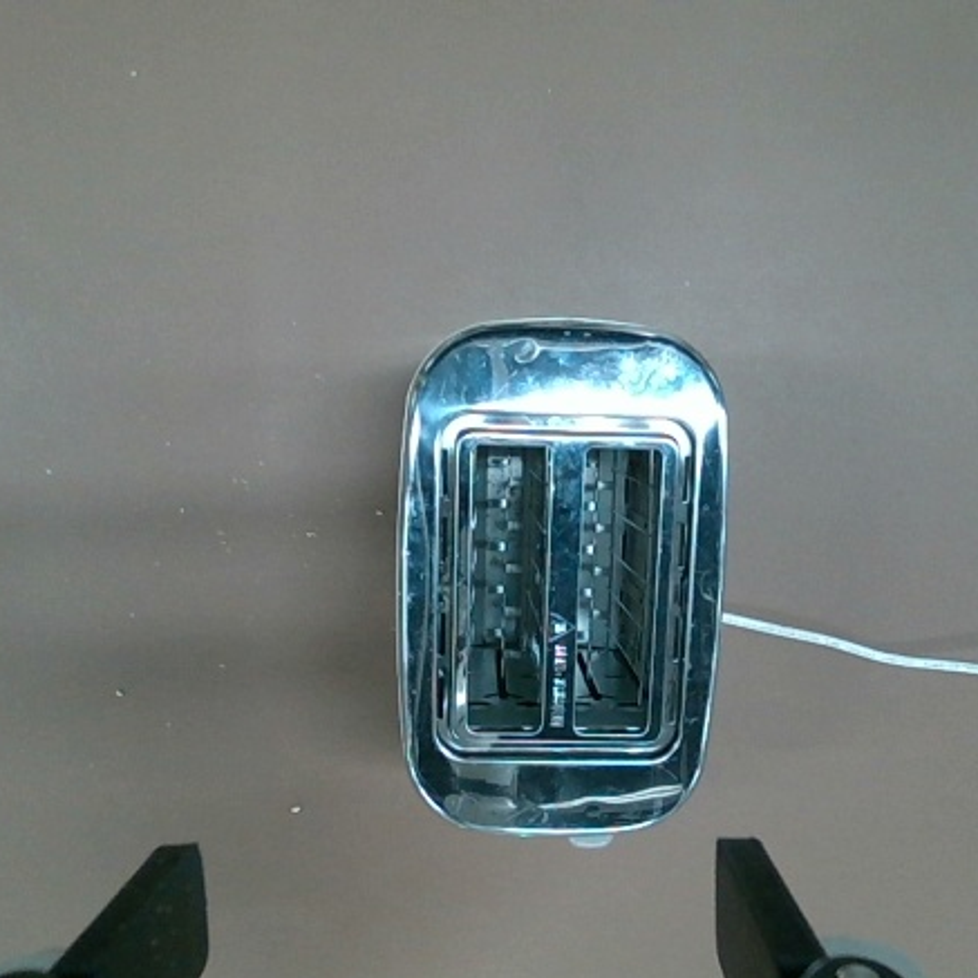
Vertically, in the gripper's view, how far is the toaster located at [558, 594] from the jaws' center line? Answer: 0.5 cm up
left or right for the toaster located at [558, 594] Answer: Right
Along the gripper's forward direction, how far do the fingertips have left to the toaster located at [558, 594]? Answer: 25.3 cm
